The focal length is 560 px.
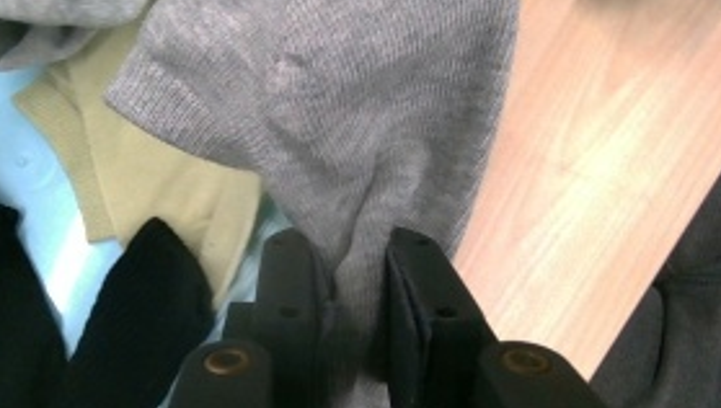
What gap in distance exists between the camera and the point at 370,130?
4.23 inches

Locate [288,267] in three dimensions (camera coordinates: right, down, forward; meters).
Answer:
(-0.012, 0.011, 0.094)

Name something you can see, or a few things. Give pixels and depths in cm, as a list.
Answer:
- pale yellow sock [133, 171]: 21.9 cm
- grey sock [352, 94]: 10.1 cm

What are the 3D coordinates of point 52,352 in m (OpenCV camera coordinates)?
(-0.128, 0.062, 0.217)

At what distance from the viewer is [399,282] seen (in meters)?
0.09

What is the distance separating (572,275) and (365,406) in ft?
0.64

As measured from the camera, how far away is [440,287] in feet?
0.29

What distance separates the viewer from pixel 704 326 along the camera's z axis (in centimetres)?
39.7

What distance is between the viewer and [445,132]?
113 millimetres

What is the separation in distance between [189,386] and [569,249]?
9.69 inches

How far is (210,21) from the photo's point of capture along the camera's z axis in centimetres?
9.4

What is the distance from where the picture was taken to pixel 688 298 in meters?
0.42

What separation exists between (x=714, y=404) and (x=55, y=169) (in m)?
0.41

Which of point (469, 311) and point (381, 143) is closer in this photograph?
point (469, 311)

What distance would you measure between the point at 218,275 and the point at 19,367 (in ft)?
0.31

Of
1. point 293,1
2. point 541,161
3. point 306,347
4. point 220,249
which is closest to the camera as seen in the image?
point 306,347

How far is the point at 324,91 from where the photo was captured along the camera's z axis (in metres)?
0.10

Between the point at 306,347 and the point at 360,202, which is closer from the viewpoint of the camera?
the point at 306,347
